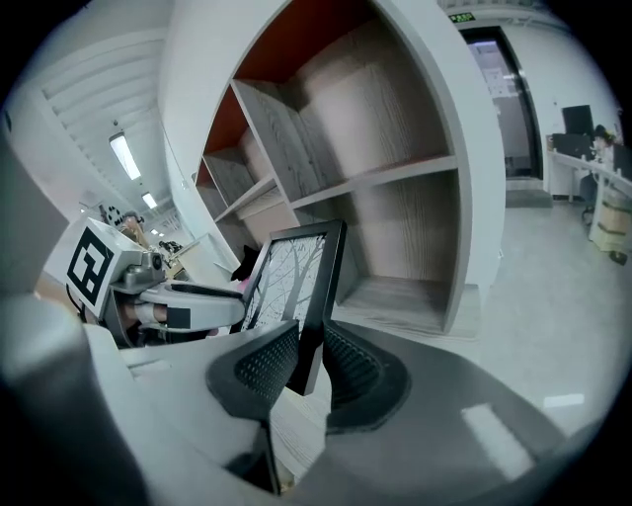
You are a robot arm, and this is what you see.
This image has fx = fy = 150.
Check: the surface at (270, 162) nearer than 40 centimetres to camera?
Yes.
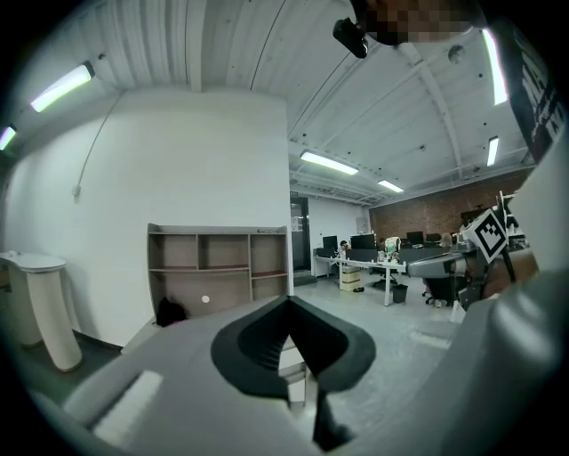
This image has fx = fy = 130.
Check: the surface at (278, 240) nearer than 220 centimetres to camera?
Yes.
